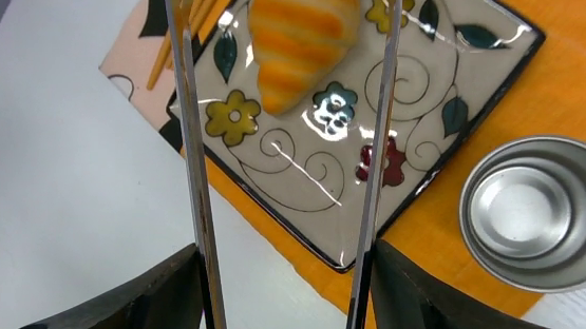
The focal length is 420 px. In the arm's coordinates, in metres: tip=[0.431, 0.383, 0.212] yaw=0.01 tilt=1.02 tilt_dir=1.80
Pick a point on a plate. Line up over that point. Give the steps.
Plate: at (299, 160)
Going straight down, the gripper lands at: (376, 242)
Gap right in the picture ~ -0.053 m
Gap up in the picture ~ 0.064 m
Picture right, in the arm's axes = (cos(yaw), sin(yaw)) = (cos(0.01), sin(0.01)) = (1.000, 0.010)
Picture up, in the arm's axes = (-sin(yaw), cos(yaw)) = (-0.010, 1.000)
Move = gap right * picture right + gap up * picture up = -0.053 * (1.000, 0.010) + 0.064 * (-0.010, 1.000) = (-0.054, 0.063) m
New position = tip + move = (0.431, 0.383) + (-0.054, 0.063) = (0.377, 0.446) m
Distance to move = sqrt((-0.054)**2 + 0.063**2) = 0.083 m
Already lined up (within 0.02 m)? 0.083 >= 0.02, so no
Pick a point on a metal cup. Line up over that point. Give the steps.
Metal cup: at (548, 208)
Going straight down, the gripper lands at: (376, 242)
Gap right in the picture ~ 0.114 m
Gap up in the picture ~ 0.021 m
Picture right, in the arm's axes = (cos(yaw), sin(yaw)) = (cos(0.01), sin(0.01)) = (1.000, 0.010)
Picture up, in the arm's axes = (-sin(yaw), cos(yaw)) = (-0.010, 1.000)
Move = gap right * picture right + gap up * picture up = 0.114 * (1.000, 0.010) + 0.021 * (-0.010, 1.000) = (0.114, 0.022) m
New position = tip + move = (0.431, 0.383) + (0.114, 0.022) = (0.545, 0.405) m
Distance to move = sqrt(0.114**2 + 0.022**2) = 0.116 m
Already lined up (within 0.02 m)? 0.116 >= 0.02, so no
